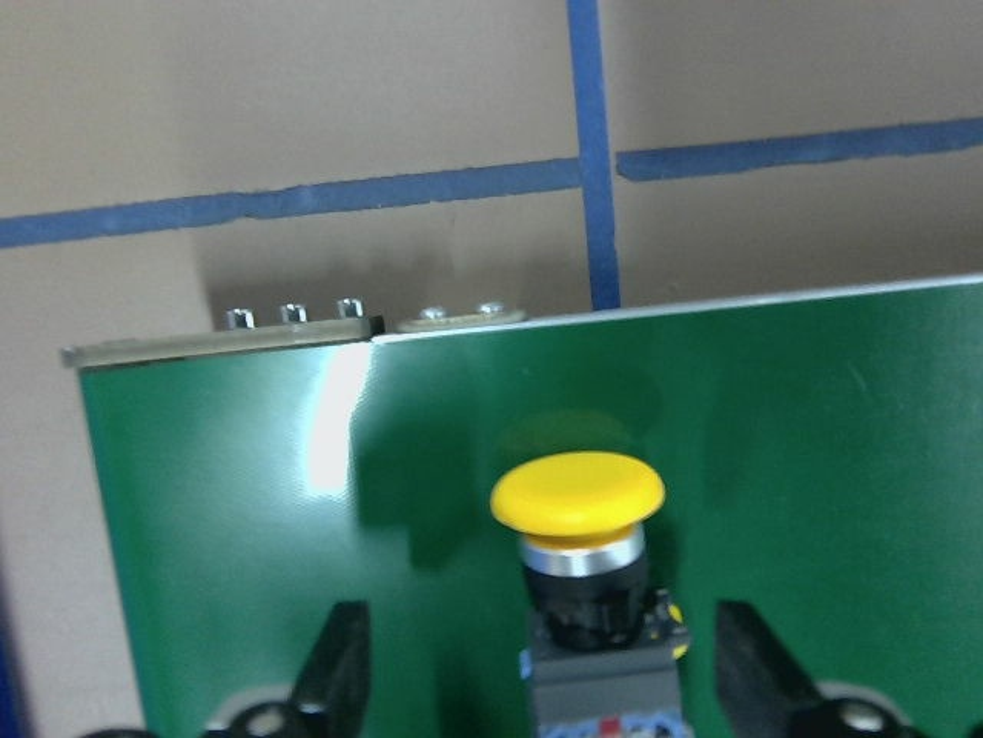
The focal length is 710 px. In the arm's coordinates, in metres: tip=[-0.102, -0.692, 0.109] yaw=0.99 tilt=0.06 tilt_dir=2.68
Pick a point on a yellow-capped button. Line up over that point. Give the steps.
Yellow-capped button: pixel (576, 495)
Spot straight below the gripper: (548, 610)
Gap right in the image: about 0.007 m
Gap up in the image: about 0.027 m
Image right, in the arm's axes = (cos(yaw), sin(yaw)) = (cos(0.99), sin(0.99)) = (0.549, 0.836)
Image up, in the arm's axes = (-sin(yaw), cos(yaw)) = (-0.836, 0.549)
Move = gap right * image right + gap up * image up = 0.007 * (0.549, 0.836) + 0.027 * (-0.836, 0.549) = (-0.019, 0.021) m
Goal = tip + move = (-0.102, -0.692) + (-0.019, 0.021) = (-0.121, -0.671) m
Length of the move = sqrt((-0.019)^2 + 0.021^2) = 0.028 m
Lined up before moving (within 0.02 m)? 0.028 >= 0.02, so no
